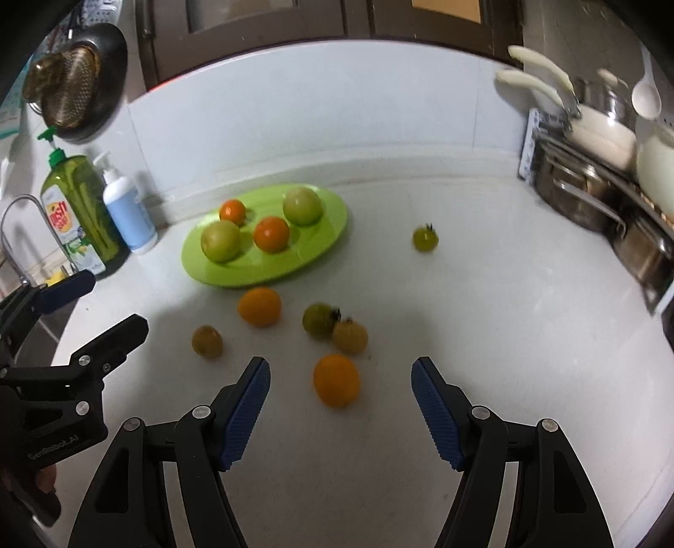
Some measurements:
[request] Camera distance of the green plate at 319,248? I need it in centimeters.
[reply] Approx. 26.2 centimetres.
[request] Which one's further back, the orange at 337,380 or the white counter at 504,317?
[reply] The white counter.
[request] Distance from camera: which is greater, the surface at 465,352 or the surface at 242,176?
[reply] The surface at 242,176.
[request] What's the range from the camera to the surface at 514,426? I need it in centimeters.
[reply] Approx. 6.6 centimetres.
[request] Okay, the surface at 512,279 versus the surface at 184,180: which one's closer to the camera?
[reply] The surface at 512,279.
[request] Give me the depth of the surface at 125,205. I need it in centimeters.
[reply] Approx. 27.2 centimetres.
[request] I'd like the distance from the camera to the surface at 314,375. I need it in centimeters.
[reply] Approx. 16.5 centimetres.
